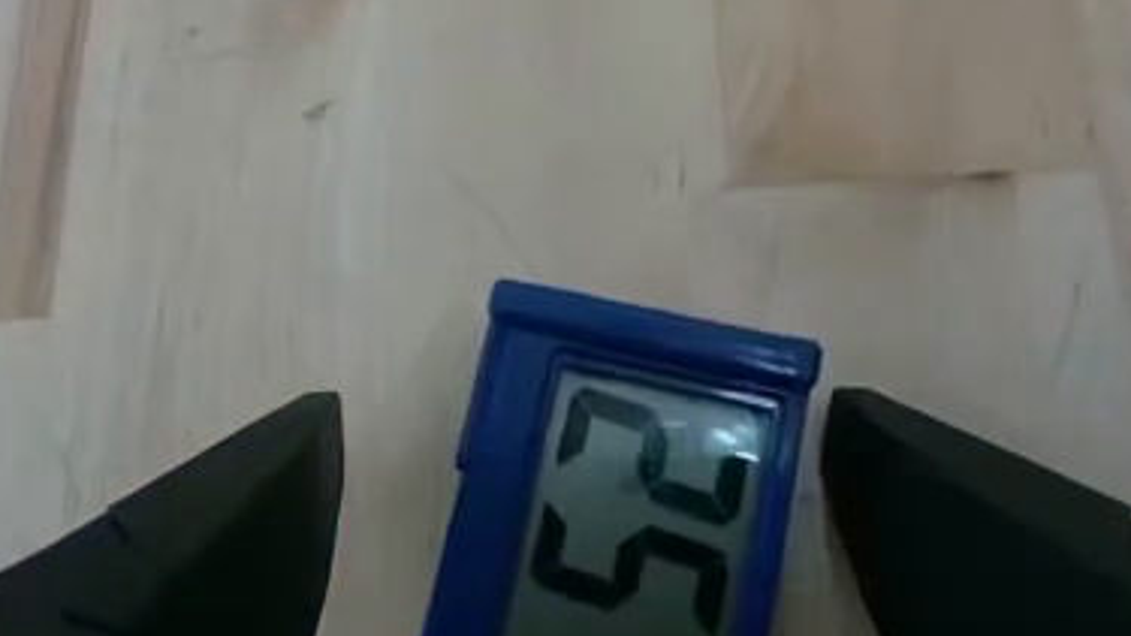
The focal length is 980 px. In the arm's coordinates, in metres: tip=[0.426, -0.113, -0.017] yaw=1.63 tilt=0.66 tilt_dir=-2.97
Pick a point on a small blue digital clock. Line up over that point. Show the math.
Small blue digital clock: pixel (616, 550)
Where the gripper would land: (593, 426)
Offset right in the image ~ 0.002 m
Offset up in the image ~ -0.013 m
Image right, in the arm's axes = (cos(yaw), sin(yaw)) = (cos(1.63), sin(1.63)) = (-0.059, 0.998)
Image up, in the arm's axes = (-sin(yaw), cos(yaw)) = (-0.998, -0.059)
Move = offset right * image right + offset up * image up = 0.002 * (-0.059, 0.998) + (-0.013) * (-0.998, -0.059) = (0.013, 0.003) m
New position = tip + move = (0.426, -0.113) + (0.013, 0.003) = (0.439, -0.110) m
Distance to move = sqrt(0.013**2 + 0.003**2) = 0.013 m
Lined up to begin with (within 0.02 m)? 0.013 < 0.02, so yes
